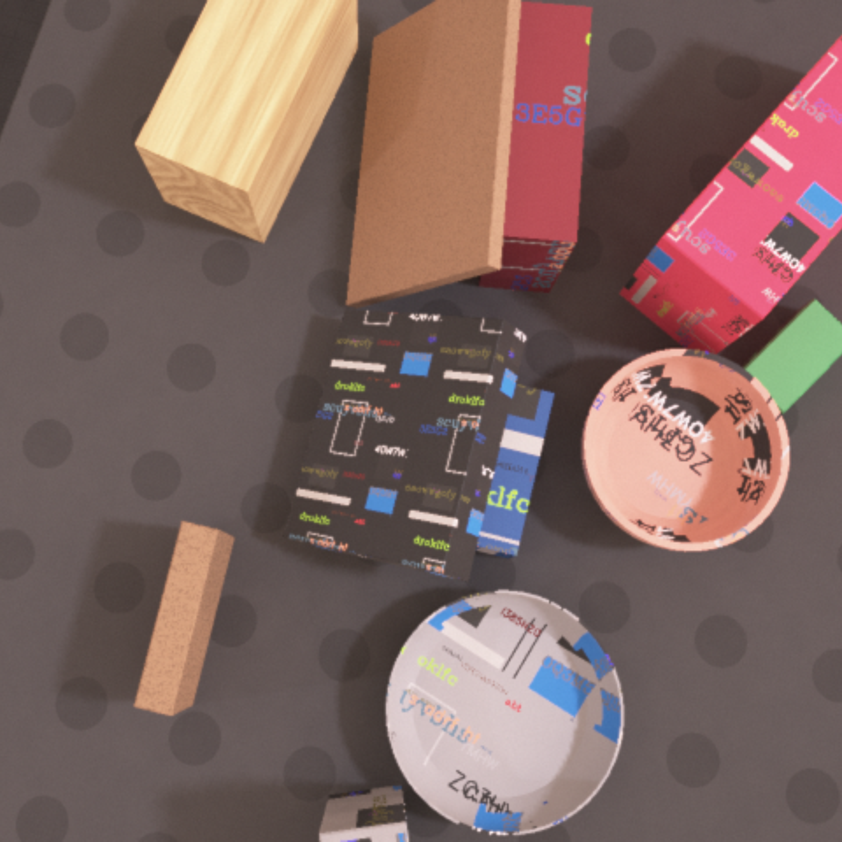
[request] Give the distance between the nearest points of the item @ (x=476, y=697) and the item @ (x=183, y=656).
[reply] 9.0cm
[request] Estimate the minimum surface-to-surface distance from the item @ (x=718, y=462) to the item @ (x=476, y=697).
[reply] 4.6cm
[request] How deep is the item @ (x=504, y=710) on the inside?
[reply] 2.1cm
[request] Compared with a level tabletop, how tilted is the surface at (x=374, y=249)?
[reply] 52°
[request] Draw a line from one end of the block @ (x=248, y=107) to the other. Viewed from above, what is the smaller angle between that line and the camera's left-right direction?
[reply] 66°
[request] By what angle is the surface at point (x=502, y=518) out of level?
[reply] 0°
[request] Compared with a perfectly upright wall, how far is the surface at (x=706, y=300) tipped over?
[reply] 0°
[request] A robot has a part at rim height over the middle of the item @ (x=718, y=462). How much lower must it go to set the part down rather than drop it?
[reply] 3.2cm
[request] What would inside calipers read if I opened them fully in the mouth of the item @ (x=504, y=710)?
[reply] 10.6cm
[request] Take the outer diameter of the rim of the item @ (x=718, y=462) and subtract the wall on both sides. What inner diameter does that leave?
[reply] 8.8cm
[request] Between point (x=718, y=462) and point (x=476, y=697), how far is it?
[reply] 16.6cm
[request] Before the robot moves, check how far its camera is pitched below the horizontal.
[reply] 80°
